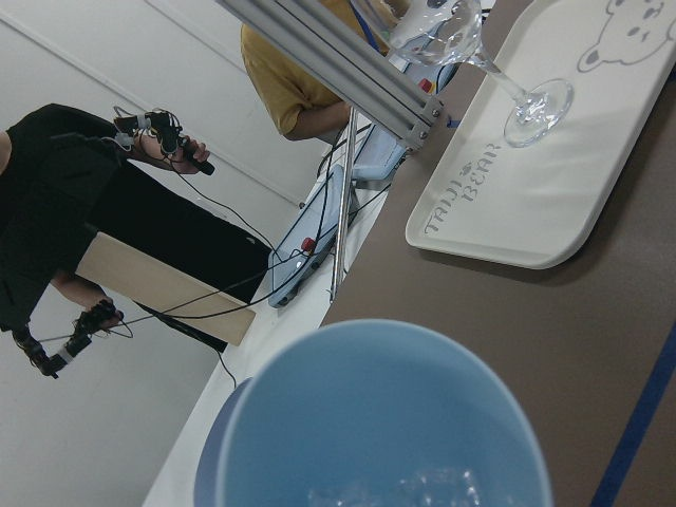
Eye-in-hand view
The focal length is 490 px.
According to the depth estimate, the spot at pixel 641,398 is 0.8 ft from the camera.
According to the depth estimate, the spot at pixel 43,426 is 7.0 ft from the camera.
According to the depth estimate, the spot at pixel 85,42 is 6.7 ft from the camera.
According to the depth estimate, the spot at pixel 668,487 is 0.7 ft from the camera.
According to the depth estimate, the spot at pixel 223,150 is 7.6 ft from the camera.
